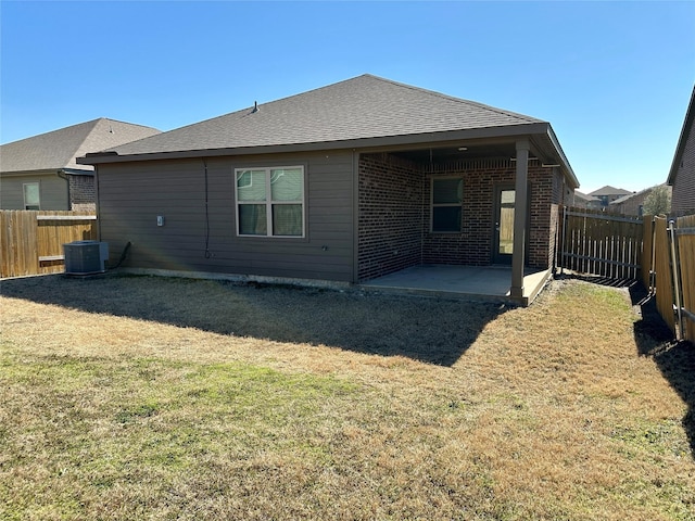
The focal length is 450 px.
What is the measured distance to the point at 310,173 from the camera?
852cm

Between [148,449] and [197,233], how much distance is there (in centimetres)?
757

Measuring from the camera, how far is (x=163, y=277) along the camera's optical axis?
404 inches

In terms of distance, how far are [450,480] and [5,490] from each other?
7.85 ft

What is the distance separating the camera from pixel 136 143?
37.3ft

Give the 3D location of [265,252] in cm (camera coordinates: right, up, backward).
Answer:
(-167, 17, -919)

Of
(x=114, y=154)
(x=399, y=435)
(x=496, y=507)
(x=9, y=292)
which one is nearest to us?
(x=496, y=507)

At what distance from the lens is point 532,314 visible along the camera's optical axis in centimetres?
656

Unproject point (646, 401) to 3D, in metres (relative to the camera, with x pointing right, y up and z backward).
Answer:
(2.46, -1.16, -3.71)

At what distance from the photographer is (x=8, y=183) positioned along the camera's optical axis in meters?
17.3

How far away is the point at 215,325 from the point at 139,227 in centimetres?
569

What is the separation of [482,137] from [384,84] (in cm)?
512

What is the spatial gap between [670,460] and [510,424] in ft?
3.09

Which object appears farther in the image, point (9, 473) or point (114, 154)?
point (114, 154)

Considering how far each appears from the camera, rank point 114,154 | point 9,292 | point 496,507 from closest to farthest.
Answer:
1. point 496,507
2. point 9,292
3. point 114,154

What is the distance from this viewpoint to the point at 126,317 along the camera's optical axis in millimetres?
6629

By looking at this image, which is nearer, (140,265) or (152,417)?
(152,417)

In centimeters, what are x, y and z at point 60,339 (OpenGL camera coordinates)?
(-337, -92, -530)

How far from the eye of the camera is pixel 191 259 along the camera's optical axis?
33.0 ft

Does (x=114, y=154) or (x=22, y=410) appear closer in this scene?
(x=22, y=410)

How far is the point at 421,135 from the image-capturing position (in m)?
7.16

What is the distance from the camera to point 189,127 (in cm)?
1178

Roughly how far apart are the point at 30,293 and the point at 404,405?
804 cm
